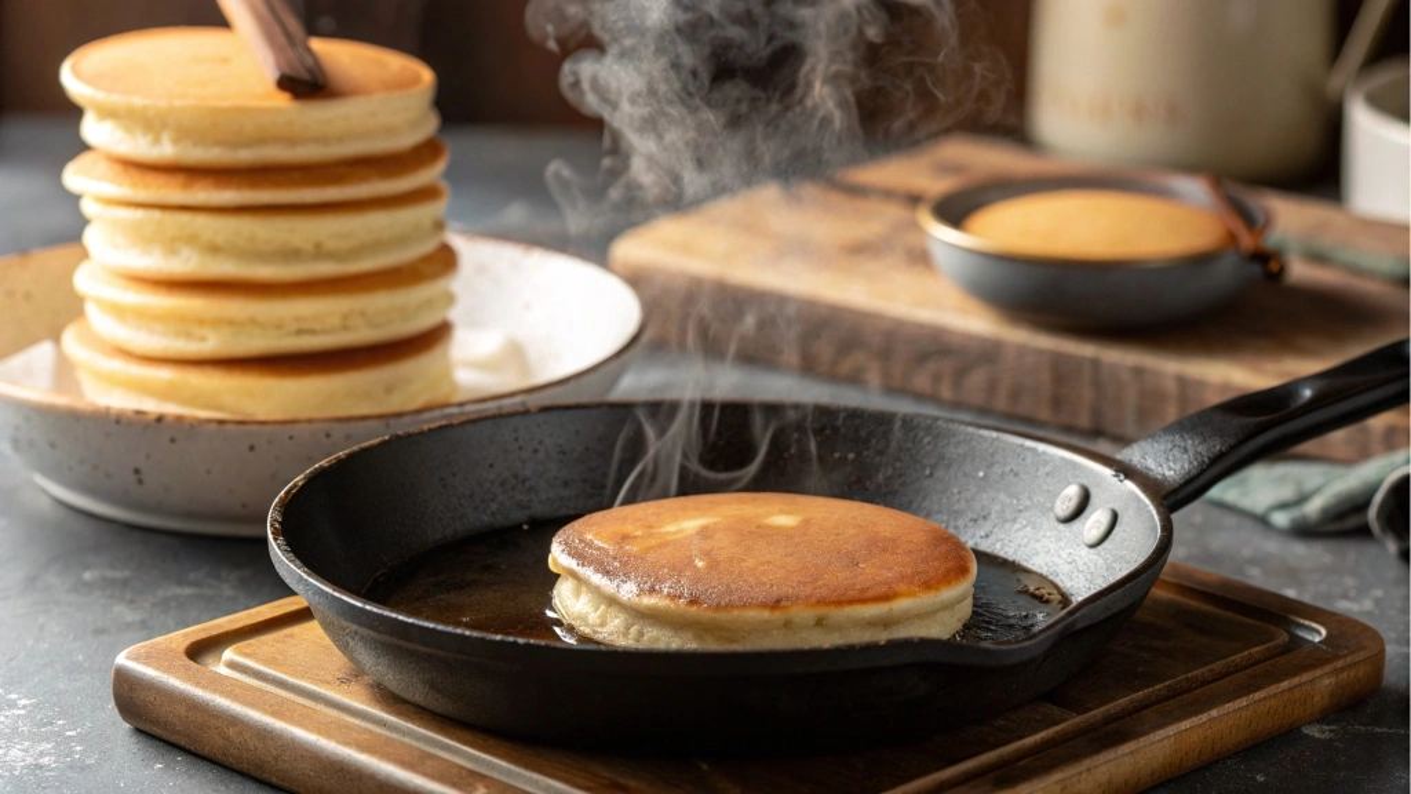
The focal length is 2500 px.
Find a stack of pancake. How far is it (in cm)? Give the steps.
Location: (258, 229)
Opposite edges: (69, 57), (448, 399)
Size in the image = sqrt((448 - 69)**2 + (399 - 57)**2) = 510 px
Real size ~ 16.6 cm
Distance from the camera = focal length * real size / size in the image = 2500 * 16.6 / 510 = 81.4 cm
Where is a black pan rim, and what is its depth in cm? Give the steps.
Location: (711, 660)
Opposite edges: (281, 575), (1156, 575)
Size in the image = 1156 - 281 = 875 px
Real size ~ 20.5 cm
Distance from the camera = focal length * real size / size in the image = 2500 * 20.5 / 875 = 58.6 cm
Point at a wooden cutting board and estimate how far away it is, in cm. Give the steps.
Location: (1052, 742)
Opposite edges: (132, 723), (1377, 683)
Size in the image = sqrt((1377 - 132)**2 + (723 - 683)**2) = 1246 px
Real size ~ 32.2 cm
Distance from the camera = focal length * real size / size in the image = 2500 * 32.2 / 1246 = 64.6 cm
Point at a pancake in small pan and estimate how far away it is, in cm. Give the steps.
Location: (761, 574)
Opposite edges: (549, 565), (973, 574)
Size in the image = sqrt((973 - 549)**2 + (574 - 565)**2) = 424 px
Real size ~ 10.9 cm
Distance from the camera = focal length * real size / size in the image = 2500 * 10.9 / 424 = 64.3 cm
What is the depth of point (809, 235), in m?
1.132
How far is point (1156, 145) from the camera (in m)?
1.281
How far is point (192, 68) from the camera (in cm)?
82.5
